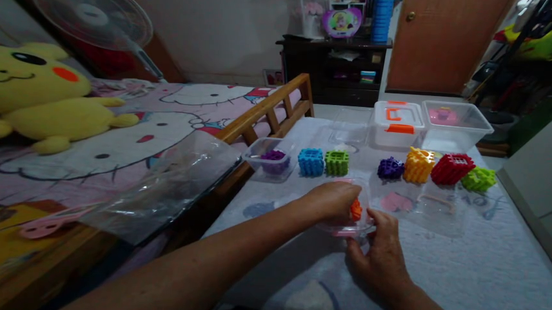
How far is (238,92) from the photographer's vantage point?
48.19 inches

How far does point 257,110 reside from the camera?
69.6 centimetres

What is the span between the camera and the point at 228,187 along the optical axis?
0.68m

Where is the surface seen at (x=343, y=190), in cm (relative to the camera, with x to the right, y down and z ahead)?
(10.0, 7.4, 29.7)

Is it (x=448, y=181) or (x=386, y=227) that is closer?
(x=386, y=227)

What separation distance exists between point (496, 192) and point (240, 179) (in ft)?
2.28

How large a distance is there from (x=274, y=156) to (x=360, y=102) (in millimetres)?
1580

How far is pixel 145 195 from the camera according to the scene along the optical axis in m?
0.45

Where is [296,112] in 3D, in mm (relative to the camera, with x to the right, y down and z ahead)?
(96, -280, 1013)

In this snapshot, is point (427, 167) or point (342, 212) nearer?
point (342, 212)

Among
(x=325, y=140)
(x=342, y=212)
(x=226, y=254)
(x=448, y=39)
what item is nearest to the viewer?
(x=226, y=254)

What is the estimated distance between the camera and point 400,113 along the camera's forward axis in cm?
51.7

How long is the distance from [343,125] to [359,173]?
276 millimetres

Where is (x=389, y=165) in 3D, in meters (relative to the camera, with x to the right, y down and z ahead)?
(0.256, 0.035, 0.420)

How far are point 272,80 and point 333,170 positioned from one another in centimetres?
234.2

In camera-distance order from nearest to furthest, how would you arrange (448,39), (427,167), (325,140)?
(427,167) < (325,140) < (448,39)

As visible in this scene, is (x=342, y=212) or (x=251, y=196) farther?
(x=251, y=196)

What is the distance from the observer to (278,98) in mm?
808

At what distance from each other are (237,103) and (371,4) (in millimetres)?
1411

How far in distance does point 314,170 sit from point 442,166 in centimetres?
29.8

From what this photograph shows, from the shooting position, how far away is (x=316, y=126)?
687 mm

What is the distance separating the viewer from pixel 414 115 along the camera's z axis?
1.602 feet

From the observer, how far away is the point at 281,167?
1.586 ft
